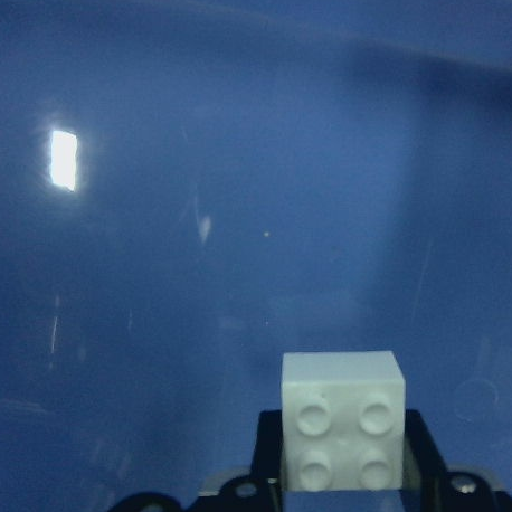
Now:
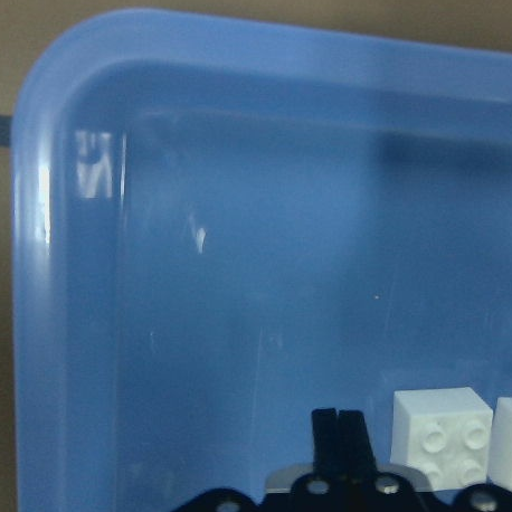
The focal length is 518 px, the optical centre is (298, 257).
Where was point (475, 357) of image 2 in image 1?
[392, 321]
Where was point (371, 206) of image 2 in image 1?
[262, 116]
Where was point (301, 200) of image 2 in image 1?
[170, 100]
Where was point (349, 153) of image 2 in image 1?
[233, 43]
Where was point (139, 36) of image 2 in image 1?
out of view
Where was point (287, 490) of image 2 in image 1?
on the gripper
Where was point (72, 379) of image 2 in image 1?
out of view
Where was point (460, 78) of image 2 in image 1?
out of view
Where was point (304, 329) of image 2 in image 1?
[174, 268]
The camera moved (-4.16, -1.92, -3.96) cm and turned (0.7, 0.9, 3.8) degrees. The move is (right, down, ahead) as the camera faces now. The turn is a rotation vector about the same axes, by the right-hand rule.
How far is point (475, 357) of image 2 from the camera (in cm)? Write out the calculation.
In image 1: (392, 321)
Lens distortion: small
Corrected for the turn = (392, 321) rotated by (-0.7, -0.9, -3.8) degrees = (388, 321)
Shift in x = 388 - 475 = -87 px
Pixels from centre = 388 - 298 = 90 px
Depth = (focal length · move right - pixels from centre · move ahead) / shift = (518 · (-4.16) - 90 · (-3.96)) / (-87) = (-2154.88 - (-356.4)) / (-87) = -1798.48 / (-87) = 20.7 cm
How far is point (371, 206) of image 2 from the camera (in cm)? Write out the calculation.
In image 1: (262, 116)
Lens distortion: small
Corrected for the turn = (262, 116) rotated by (-0.7, -0.9, -3.8) degrees = (245, 126)
Shift in x = 245 - 371 = -126 px
Pixels from centre = 245 - 298 = -53 px
Depth = (focal length · move right - pixels from centre · move ahead) / shift = (518 · (-4.16) - (-53) · (-3.96)) / (-126) = (-2154.88 - 209.88) / (-126) = -2364.76 / (-126) = 18.8 cm
